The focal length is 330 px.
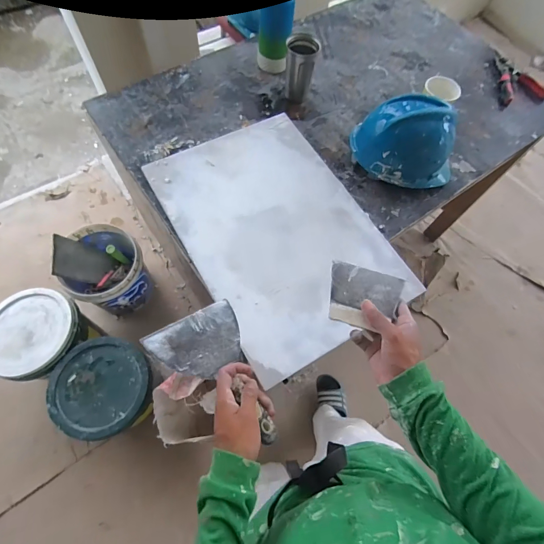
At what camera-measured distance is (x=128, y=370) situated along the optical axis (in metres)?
1.077

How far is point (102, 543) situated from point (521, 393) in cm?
173.5

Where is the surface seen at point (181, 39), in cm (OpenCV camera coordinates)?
(-37.0, -94.8, 135.6)

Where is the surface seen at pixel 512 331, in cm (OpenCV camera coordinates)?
(108.3, 26.7, 150.1)

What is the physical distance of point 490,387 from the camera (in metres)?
1.408

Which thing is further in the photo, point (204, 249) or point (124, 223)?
point (124, 223)

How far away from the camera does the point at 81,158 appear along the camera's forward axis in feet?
6.244

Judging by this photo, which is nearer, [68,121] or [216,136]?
[216,136]

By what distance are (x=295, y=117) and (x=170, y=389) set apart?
2.819 feet

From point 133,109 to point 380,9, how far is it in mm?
910

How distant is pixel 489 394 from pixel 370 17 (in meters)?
1.513

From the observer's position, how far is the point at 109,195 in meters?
1.690

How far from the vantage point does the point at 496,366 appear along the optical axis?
1.446 meters

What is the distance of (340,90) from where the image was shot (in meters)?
0.979

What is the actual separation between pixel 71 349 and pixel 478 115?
1.457m

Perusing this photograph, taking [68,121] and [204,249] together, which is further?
[68,121]

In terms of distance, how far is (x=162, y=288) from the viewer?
1498mm

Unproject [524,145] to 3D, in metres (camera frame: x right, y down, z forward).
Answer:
(0.700, -0.351, 0.923)

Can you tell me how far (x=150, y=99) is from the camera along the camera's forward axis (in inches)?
35.76

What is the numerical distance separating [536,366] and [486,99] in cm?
116.0

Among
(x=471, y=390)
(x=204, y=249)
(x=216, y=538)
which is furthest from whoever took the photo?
(x=471, y=390)

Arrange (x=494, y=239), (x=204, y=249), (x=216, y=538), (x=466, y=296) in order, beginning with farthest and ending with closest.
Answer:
(x=494, y=239), (x=466, y=296), (x=204, y=249), (x=216, y=538)

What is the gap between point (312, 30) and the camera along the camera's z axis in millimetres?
1079
